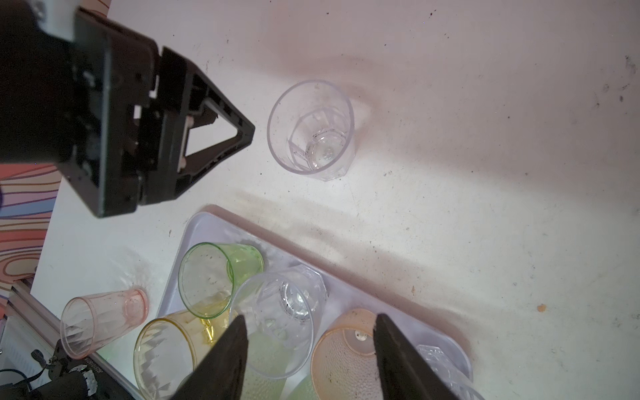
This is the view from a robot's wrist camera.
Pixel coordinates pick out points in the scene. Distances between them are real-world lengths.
The direct distance between pixel (95, 31) and pixel (106, 112) works out to 29 mm.
Along the camera's viewing axis, pixel (175, 230) is 357 mm out.
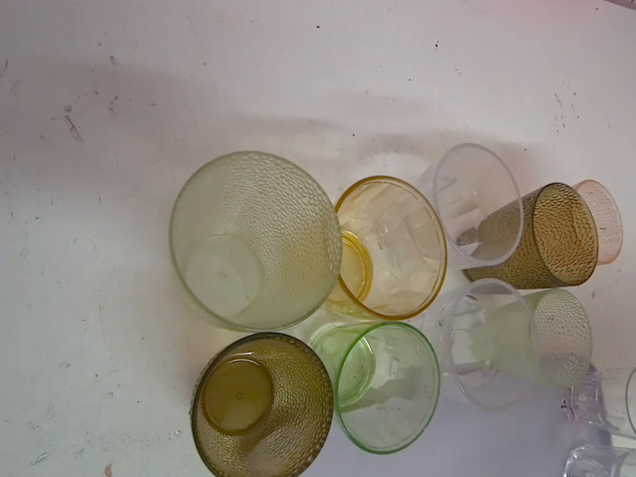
The direct distance between pixel (549, 414) and pixel (43, 431) works out to 411 mm.
Along the camera's viewing axis, pixel (118, 280) is 271 mm out.
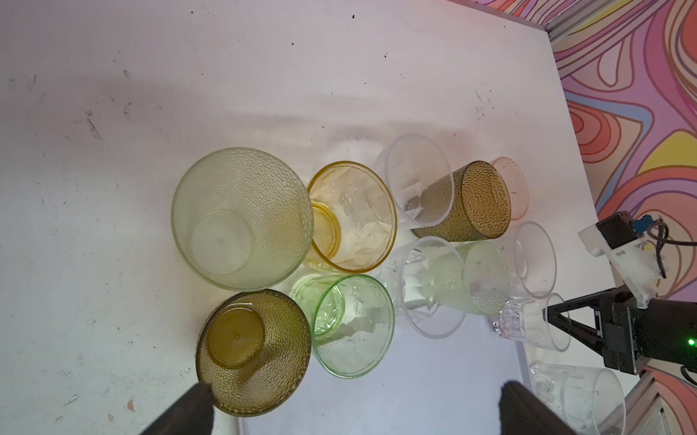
The direct distance between pixel (353, 386) and pixel (186, 89) works out to 307 mm.
Along the camera's viewing axis, pixel (29, 49) is 238 mm out.
